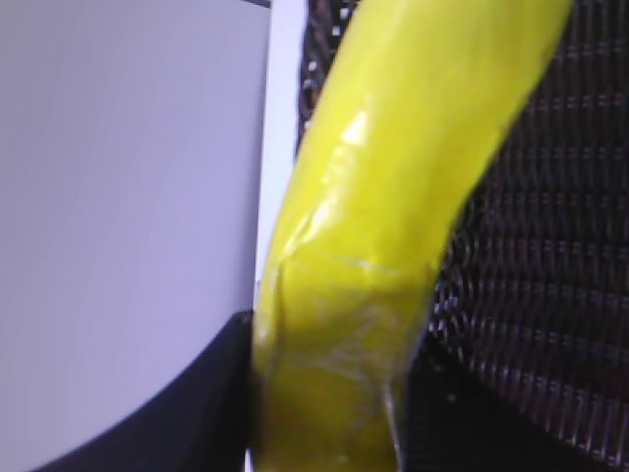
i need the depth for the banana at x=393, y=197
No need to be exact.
approximately 3 inches
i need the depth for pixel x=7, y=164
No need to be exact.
approximately 13 inches
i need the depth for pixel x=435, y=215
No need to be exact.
approximately 4 inches
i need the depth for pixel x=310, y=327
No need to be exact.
approximately 4 inches
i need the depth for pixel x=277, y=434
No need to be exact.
approximately 4 inches
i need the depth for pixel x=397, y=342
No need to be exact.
approximately 4 inches
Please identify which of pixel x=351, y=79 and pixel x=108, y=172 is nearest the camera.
pixel x=351, y=79
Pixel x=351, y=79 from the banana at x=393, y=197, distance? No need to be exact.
approximately 1 inch
